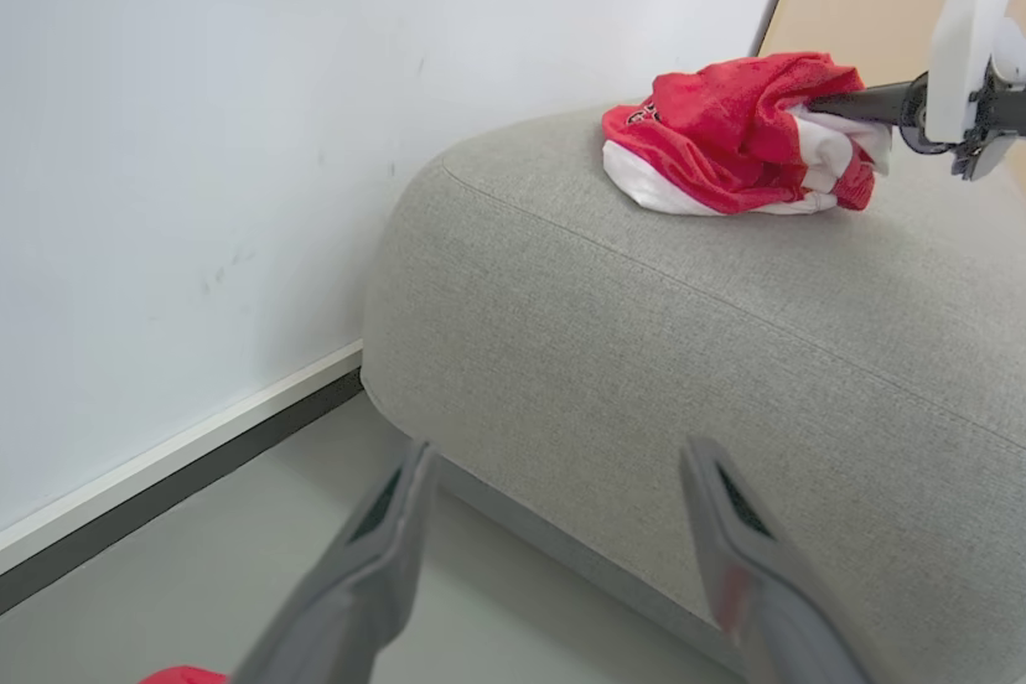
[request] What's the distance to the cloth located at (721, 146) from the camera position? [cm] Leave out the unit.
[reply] 39.7
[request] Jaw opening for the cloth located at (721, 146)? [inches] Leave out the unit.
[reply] 3.9
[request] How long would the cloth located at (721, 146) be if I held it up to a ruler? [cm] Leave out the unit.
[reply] 18.8
